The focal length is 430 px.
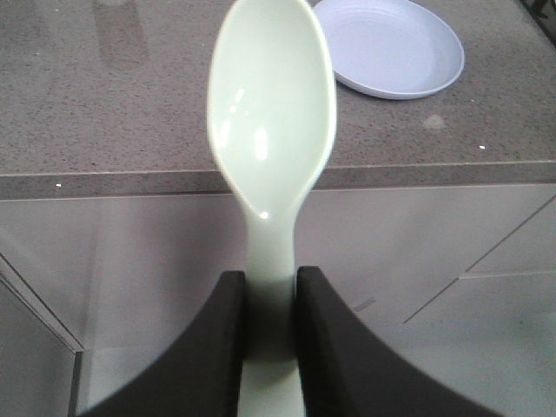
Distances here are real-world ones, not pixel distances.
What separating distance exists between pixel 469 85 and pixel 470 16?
0.180 m

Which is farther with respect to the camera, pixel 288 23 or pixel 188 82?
pixel 188 82

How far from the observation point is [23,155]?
462 mm

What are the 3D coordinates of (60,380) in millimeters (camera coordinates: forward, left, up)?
(915, 439, -403)

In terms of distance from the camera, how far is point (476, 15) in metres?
0.719

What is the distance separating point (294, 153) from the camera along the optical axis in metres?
0.134

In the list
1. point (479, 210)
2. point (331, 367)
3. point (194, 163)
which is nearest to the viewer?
point (331, 367)

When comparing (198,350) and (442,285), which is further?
(442,285)

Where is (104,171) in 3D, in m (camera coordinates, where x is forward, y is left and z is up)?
(0.463, 0.175, 0.020)

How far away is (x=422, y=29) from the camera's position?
2.135 ft

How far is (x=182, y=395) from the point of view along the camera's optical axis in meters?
0.063

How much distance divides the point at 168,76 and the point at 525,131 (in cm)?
47.6

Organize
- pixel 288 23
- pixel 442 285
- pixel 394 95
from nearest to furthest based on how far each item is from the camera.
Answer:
1. pixel 288 23
2. pixel 394 95
3. pixel 442 285

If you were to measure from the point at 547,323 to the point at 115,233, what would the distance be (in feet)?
4.581

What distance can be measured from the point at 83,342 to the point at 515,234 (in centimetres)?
91.1

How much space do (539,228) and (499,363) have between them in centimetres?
74.1

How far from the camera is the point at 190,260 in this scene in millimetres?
676

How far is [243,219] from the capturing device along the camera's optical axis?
0.585 metres

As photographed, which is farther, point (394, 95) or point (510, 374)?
point (510, 374)

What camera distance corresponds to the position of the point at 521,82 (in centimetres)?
62.9

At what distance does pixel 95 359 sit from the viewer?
3.683 feet

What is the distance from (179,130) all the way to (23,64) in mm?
221

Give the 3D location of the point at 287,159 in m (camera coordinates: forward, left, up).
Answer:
(0.134, -0.007, 0.010)
